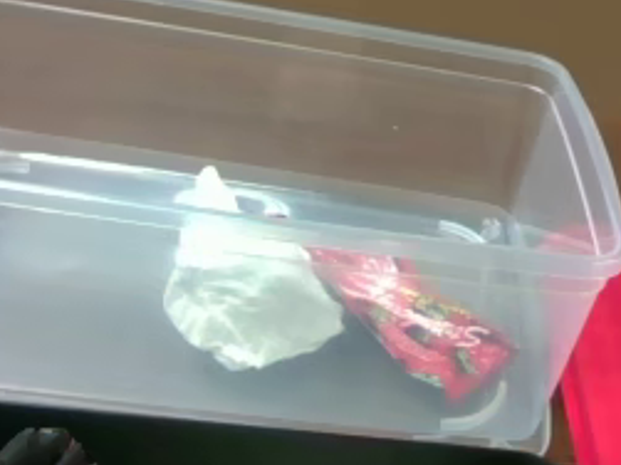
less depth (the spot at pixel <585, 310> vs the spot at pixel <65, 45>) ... The spot at pixel <585, 310>.
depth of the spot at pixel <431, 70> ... 39.9 centimeters.
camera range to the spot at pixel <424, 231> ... 43.4 centimeters.
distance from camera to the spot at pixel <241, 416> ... 30.8 centimeters.
